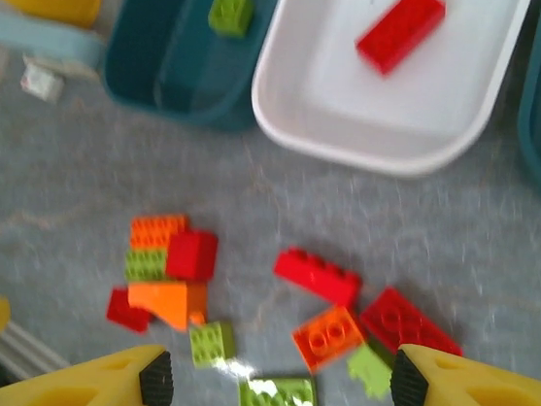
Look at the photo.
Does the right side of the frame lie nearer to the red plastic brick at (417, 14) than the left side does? yes
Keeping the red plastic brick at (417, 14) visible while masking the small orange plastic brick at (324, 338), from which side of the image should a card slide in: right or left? left
